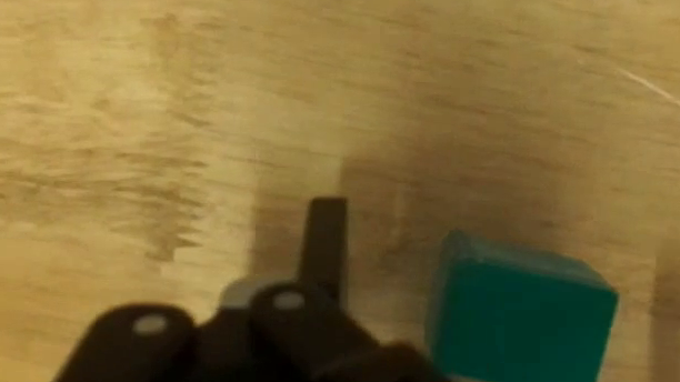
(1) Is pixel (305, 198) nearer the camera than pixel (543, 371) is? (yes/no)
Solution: no
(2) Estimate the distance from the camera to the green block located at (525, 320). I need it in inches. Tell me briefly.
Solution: Around 6.3 inches.
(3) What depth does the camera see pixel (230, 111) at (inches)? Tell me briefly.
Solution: That's 7.6 inches.
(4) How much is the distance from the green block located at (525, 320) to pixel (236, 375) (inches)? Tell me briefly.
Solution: Approximately 2.7 inches.
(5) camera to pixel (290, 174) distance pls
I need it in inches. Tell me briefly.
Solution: About 7.6 inches from the camera.
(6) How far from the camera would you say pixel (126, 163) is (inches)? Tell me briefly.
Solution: 7.8 inches from the camera.
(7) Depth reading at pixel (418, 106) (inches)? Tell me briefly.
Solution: Looks like 7.5 inches.
